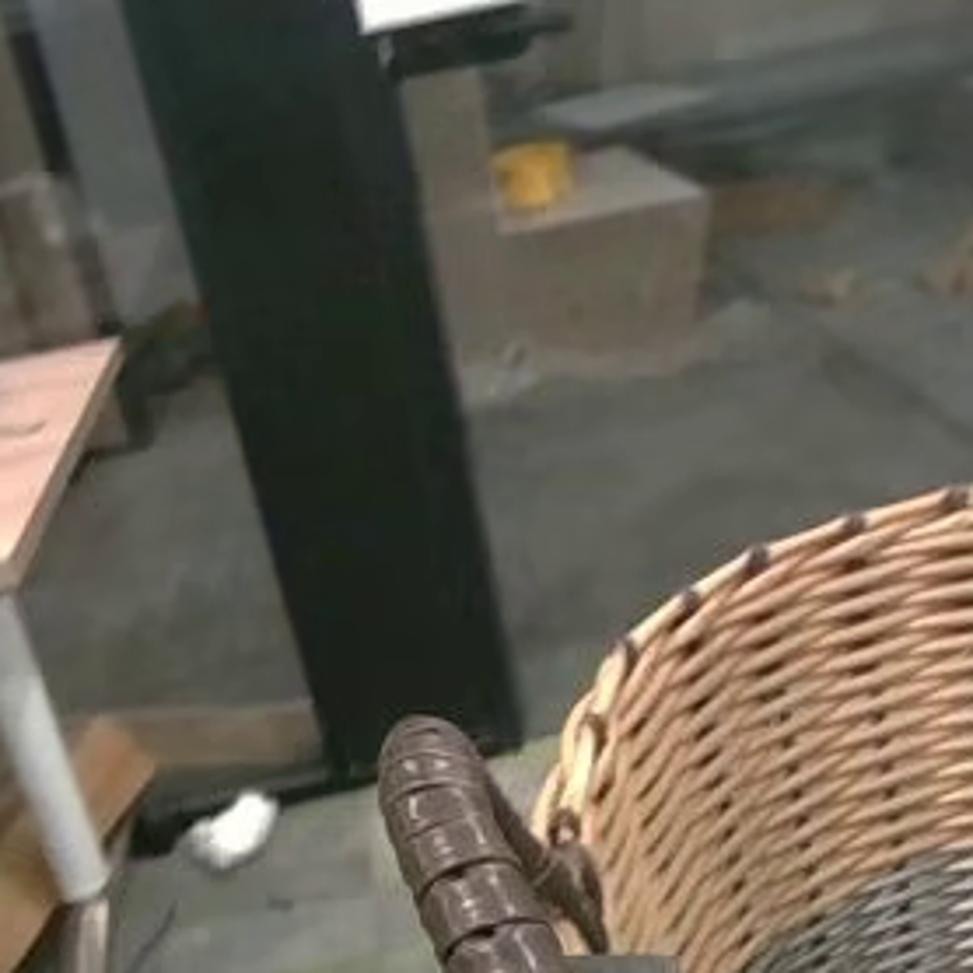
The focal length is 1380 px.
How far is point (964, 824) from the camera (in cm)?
32.8
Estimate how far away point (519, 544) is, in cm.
196.2
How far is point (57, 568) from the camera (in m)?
1.84
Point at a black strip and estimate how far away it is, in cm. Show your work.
Pixel: (271, 99)
Edge pixels: (193, 261), (419, 198)
Apparent size = sqrt((419 - 193)^2 + (261 - 198)^2) = 235 px
True size ≈ 28.8 cm
Distance = focal length * true size / apparent size = 1380 * 28.8 / 235 = 169.1 cm
